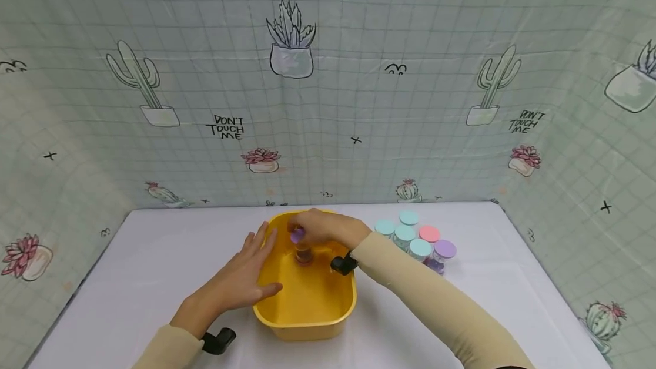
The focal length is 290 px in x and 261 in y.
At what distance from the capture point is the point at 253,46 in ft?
1.48

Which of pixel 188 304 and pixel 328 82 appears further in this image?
pixel 328 82

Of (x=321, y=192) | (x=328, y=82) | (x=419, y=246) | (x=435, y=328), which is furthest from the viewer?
(x=321, y=192)

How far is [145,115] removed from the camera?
0.53 metres

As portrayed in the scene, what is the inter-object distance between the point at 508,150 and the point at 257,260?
0.61 m

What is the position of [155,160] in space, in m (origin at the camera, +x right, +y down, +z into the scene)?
(-0.367, -0.058, 0.621)

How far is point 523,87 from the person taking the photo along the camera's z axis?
0.53 meters

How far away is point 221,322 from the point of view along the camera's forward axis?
0.55 m

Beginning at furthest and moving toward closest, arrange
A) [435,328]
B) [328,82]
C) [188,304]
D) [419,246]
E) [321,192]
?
[321,192]
[419,246]
[328,82]
[188,304]
[435,328]

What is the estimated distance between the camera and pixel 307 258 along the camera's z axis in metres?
0.63

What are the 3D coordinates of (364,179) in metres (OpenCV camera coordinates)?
(0.089, -0.014, 0.705)

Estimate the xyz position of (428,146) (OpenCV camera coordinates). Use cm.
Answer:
(22.1, -9.3, 62.4)

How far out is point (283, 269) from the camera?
2.097 feet

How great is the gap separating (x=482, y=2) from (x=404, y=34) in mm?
117

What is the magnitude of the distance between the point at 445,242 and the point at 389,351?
0.822 feet

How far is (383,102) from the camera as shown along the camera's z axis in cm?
52.9

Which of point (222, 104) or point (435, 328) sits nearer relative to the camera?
point (435, 328)

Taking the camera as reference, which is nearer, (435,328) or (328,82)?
(435,328)

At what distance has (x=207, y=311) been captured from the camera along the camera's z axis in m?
0.41

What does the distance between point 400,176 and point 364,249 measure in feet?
1.07

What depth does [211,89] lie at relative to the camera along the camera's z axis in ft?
1.62

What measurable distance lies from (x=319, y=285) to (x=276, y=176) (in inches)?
11.53

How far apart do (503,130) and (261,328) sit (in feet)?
2.15
